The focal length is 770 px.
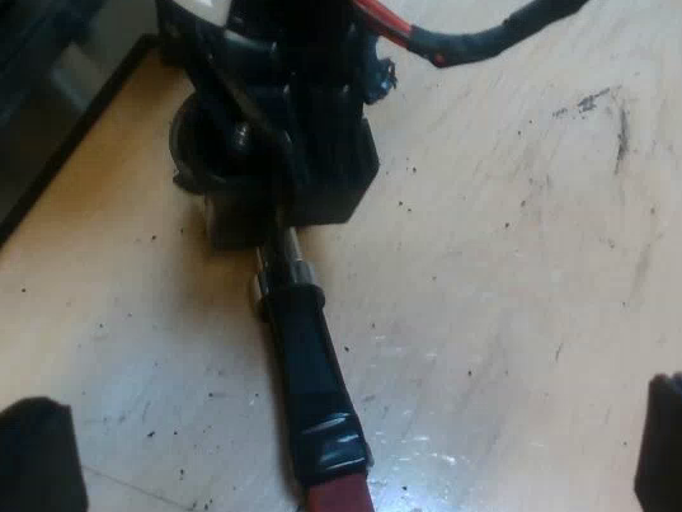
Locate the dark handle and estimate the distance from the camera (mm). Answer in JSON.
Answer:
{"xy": [313, 366], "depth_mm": 265}

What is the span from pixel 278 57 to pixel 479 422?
0.160m

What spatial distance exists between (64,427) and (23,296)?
0.203 meters

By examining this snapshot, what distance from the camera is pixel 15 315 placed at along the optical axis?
0.971 feet

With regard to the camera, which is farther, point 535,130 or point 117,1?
point 535,130

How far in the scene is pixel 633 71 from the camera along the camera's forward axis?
367mm

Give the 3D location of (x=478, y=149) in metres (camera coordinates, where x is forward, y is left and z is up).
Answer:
(0.343, -0.061, 0.047)

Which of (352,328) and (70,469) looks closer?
(70,469)

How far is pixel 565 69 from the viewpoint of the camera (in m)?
0.367

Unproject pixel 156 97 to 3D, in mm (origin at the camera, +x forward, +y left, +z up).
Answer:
(348, 83, 71)

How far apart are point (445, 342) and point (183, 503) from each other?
0.114 m

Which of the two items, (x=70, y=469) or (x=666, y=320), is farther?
(x=666, y=320)

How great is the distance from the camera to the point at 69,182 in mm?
325

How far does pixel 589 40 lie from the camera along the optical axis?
0.375m

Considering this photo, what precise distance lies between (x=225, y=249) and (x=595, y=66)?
19.6cm

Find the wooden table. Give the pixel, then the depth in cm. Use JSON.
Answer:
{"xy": [528, 264], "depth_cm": 31.8}

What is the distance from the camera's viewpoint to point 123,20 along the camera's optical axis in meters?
0.318

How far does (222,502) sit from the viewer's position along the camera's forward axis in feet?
0.878

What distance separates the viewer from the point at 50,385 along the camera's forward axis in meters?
0.284
